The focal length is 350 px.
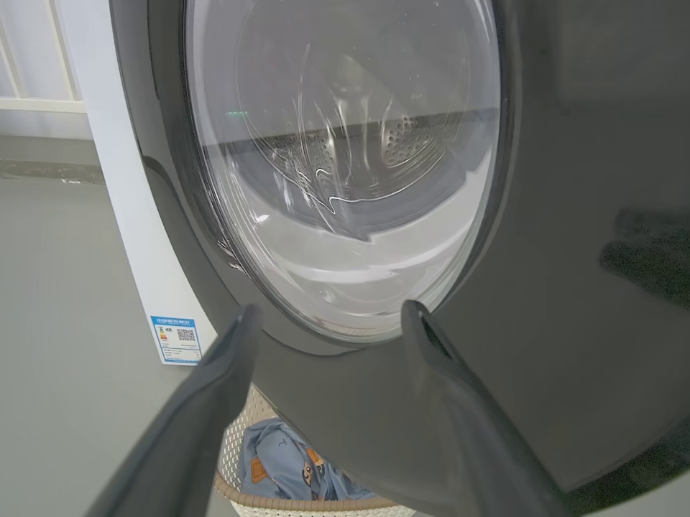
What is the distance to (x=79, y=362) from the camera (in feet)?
1.96

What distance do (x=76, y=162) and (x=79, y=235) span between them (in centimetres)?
38.9

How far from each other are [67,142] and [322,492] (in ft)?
4.74

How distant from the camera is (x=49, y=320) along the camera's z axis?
2.188ft

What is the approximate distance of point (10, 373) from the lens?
0.56 m

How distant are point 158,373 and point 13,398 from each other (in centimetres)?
21.4

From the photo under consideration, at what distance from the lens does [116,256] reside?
2.776 feet

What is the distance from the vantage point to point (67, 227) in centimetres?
93.4

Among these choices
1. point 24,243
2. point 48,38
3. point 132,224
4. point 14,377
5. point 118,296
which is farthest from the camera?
point 48,38

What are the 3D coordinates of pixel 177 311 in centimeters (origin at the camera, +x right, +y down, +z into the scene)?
(-24.6, 8.0, 52.2)

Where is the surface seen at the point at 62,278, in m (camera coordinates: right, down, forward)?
(-0.624, 0.045, 0.765)

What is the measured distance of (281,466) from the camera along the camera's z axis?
0.44 meters

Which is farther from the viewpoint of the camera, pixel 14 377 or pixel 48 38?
pixel 48 38

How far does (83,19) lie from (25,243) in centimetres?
80.0

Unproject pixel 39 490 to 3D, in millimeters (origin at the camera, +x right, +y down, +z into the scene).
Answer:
(-392, 298, 436)

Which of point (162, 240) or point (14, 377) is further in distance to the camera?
point (14, 377)

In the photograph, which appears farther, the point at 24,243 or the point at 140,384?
the point at 24,243

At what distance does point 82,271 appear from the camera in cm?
79.2

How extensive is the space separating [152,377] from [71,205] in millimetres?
749

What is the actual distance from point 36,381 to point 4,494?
0.18 metres

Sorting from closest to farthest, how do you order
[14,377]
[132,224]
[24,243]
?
[132,224] < [14,377] < [24,243]

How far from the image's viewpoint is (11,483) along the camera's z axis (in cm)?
43.6

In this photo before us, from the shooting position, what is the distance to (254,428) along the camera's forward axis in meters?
0.51
